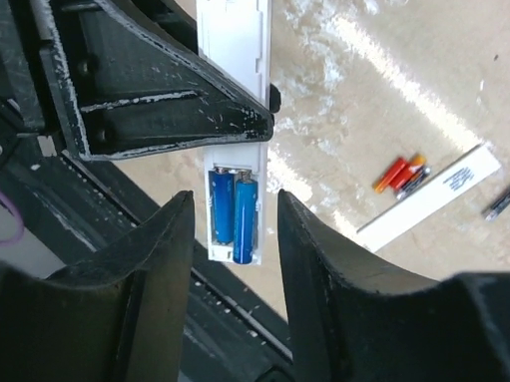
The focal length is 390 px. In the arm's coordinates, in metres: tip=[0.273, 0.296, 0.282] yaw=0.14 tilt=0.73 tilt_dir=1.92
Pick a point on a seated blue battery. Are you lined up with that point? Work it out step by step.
Seated blue battery: at (223, 181)
Going straight down, the gripper lands at: (251, 175)
Gap right in the picture: about -0.015 m
Gap up in the picture: about -0.003 m
Picture right, in the arm's axes = (cos(yaw), sin(yaw)) = (cos(0.14), sin(0.14)) = (0.990, 0.140)
Picture up, in the arm's axes = (-sin(yaw), cos(yaw)) = (-0.140, 0.990)
Move = gap right * picture right + gap up * picture up = -0.015 * (0.990, 0.140) + (-0.003) * (-0.140, 0.990) = (-0.014, -0.005) m
Goal = tip + move = (0.273, 0.296) + (-0.014, -0.005) = (0.259, 0.291) m
Length of the move = sqrt((-0.014)^2 + (-0.005)^2) = 0.015 m
Lined up (within 0.02 m)? 0.015 < 0.02, so yes
